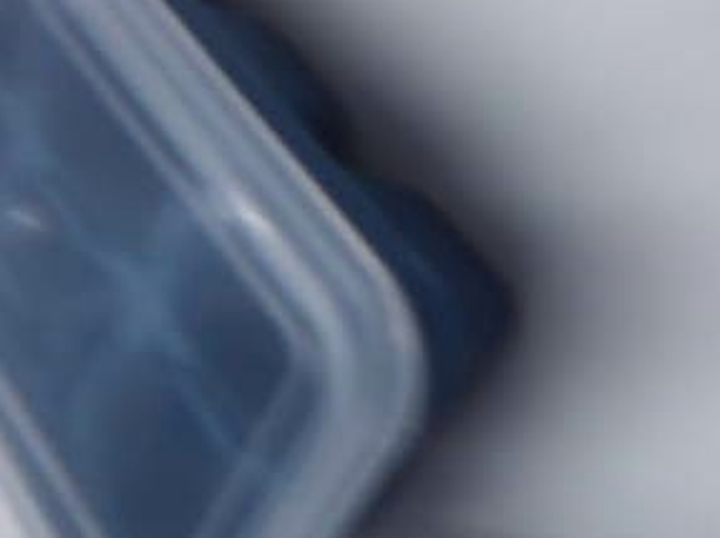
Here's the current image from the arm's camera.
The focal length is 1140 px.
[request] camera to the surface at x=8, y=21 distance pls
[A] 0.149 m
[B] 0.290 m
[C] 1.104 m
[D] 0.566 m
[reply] [A]
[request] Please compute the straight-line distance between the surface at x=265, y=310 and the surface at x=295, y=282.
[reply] 0.007 m
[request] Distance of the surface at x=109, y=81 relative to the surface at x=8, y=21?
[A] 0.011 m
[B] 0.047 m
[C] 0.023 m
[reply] [C]
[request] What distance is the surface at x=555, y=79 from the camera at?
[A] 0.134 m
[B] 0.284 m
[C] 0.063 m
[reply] [A]
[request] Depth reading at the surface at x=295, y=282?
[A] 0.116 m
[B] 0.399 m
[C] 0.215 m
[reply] [A]
